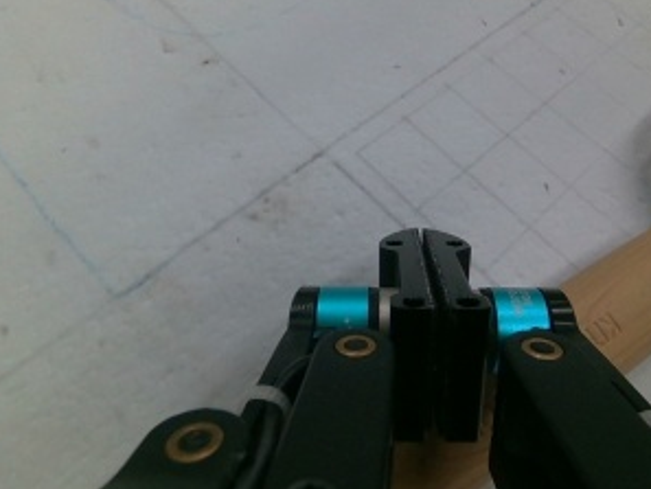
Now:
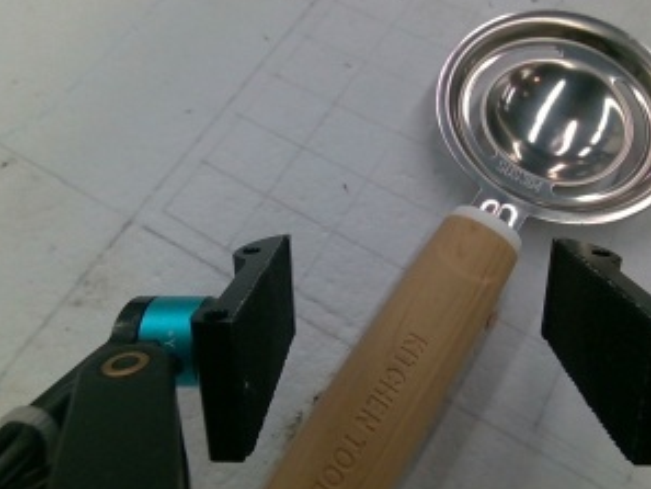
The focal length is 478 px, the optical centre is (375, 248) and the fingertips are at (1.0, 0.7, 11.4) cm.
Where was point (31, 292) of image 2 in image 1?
[208, 192]
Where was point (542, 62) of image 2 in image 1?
out of view
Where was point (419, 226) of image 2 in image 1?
[617, 247]
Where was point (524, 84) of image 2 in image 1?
out of view
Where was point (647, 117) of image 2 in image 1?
out of view
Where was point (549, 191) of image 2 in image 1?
out of view
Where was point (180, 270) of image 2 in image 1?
[365, 217]
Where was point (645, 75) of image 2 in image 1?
out of view
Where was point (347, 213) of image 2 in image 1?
[545, 213]
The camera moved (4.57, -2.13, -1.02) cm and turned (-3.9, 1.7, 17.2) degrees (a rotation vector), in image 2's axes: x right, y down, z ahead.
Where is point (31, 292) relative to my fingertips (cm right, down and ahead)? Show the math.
Same point in image 1: (208, 192)
Lens distortion: small
With the camera's turn undone = (208, 192) rotated by (3.9, -1.7, -17.2) degrees = (177, 214)
Parallax in x = 177 - 31 = 146 px
Pixels from centre = 177 - 375 = -198 px
Depth = (focal length * move right - pixels from centre * move ahead) / parallax = (478 * 4.57 - (-198) * (-1.02)) / 146 = (2184.46 - 201.96) / 146 = 1982.5 / 146 = 13.6 cm
Right of the camera = (x - centre x) * depth / focal length = (31 - 375) * 13.6 / 478 = -9.8 cm
Down from the camera = (y - centre y) * depth / focal length = (292 - 248) * 13.6 / 478 = 1.3 cm
Offset = (right, down, depth) - fingertips = (-9.8, 1.3, 13.6) - (1.0, 0.7, 11.4) = (-10.8, 0.6, 2.2) cm
Between the fingers? no
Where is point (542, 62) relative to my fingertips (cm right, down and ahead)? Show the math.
Same point in image 1: out of view, so can't triangulate
Estimated depth ≈ 15.1 cm
Right of the camera = (x - centre x) * depth / focal length = (542 - 375) * 15.1 / 478 = 5.3 cm
Down from the camera = (y - centre y) * depth / focal length = (62 - 248) * 15.1 / 478 = -5.9 cm
Offset = (right, down, depth) - fingertips = (5.3, -5.9, 15.1) - (1.0, 0.7, 11.4) = (4.3, -6.6, 3.7) cm
Between the fingers? no
